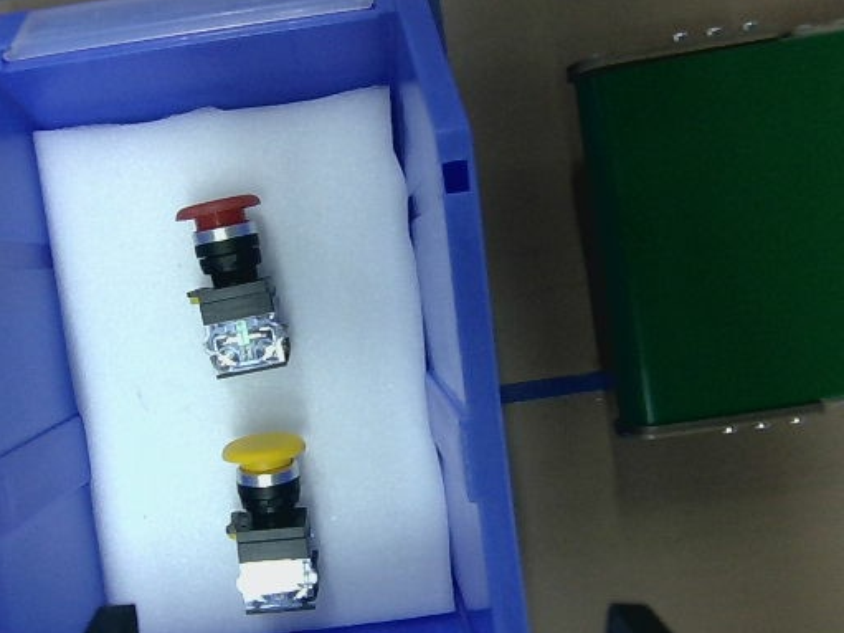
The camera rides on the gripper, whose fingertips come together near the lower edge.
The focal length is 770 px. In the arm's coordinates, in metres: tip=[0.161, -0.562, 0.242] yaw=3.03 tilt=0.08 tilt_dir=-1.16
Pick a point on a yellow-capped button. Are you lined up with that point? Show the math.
Yellow-capped button: at (261, 453)
Spot straight below the gripper: (366, 442)
Error right in the image ≈ -0.047 m
Error up in the image ≈ 0.001 m
Image right, in the arm's axes = (cos(yaw), sin(yaw)) = (cos(3.03), sin(3.03)) = (-0.994, 0.111)
Image up, in the arm's axes = (-sin(yaw), cos(yaw)) = (-0.111, -0.994)
Move = error right × image right + error up × image up = -0.047 × (-0.994, 0.111) + 0.001 × (-0.111, -0.994) = (0.047, -0.006) m
Target = tip + move = (0.161, -0.562) + (0.047, -0.006) = (0.208, -0.568) m
Distance to move = √(0.047² + (-0.006)²) = 0.047 m
Lined up (within 0.02 m)? 0.047 ≥ 0.02, so no
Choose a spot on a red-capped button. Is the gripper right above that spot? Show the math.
Red-capped button: at (213, 214)
Spot straight below the gripper: (366, 442)
Error right in the image ≈ -0.064 m
Error up in the image ≈ 0.108 m
Image right, in the arm's axes = (cos(yaw), sin(yaw)) = (cos(3.03), sin(3.03)) = (-0.994, 0.111)
Image up, in the arm's axes = (-sin(yaw), cos(yaw)) = (-0.111, -0.994)
Move = error right × image right + error up × image up = -0.064 × (-0.994, 0.111) + 0.108 × (-0.111, -0.994) = (0.052, -0.114) m
Target = tip + move = (0.161, -0.562) + (0.052, -0.114) = (0.213, -0.676) m
Distance to move = √(0.052² + (-0.114)²) = 0.125 m
Lined up (within 0.02 m)? 0.125 ≥ 0.02, so no
